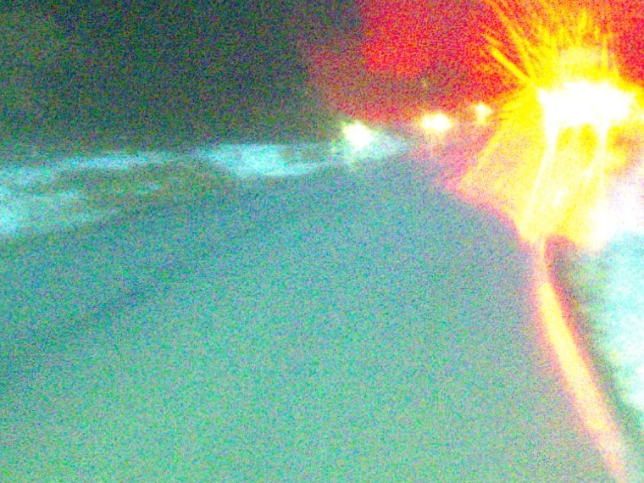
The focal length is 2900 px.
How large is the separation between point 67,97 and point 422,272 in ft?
72.2

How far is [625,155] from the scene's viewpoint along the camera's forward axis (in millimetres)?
73541

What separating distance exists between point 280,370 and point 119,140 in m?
41.6

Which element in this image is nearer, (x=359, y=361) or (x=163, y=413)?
(x=163, y=413)

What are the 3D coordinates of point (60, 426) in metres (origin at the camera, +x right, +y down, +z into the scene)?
(-1.25, 0.88, 13.84)

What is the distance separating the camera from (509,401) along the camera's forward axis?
14.9 metres

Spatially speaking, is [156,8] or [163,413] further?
[156,8]

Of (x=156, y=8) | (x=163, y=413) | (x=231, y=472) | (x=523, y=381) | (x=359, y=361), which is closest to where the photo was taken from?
(x=231, y=472)

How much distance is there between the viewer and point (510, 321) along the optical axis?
2027cm

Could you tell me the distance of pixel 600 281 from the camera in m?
24.9

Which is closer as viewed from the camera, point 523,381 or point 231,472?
point 231,472

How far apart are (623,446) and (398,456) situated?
121 centimetres

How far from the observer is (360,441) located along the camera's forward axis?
13.2 metres

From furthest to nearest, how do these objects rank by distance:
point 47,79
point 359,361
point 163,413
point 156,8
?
1. point 156,8
2. point 47,79
3. point 359,361
4. point 163,413

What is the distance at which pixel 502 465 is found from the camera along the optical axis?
12286 mm

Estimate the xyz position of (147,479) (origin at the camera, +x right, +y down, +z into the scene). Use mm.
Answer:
(-715, 965, 11915)

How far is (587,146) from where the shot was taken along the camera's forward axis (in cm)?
7373

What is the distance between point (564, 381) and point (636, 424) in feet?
5.83

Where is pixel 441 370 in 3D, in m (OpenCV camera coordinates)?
(0.68, 0.74, 16.73)

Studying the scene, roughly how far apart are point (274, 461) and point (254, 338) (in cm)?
592

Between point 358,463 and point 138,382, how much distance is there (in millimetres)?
2988

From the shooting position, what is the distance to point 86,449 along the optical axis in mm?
12729

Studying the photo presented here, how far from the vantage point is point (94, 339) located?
61.8ft
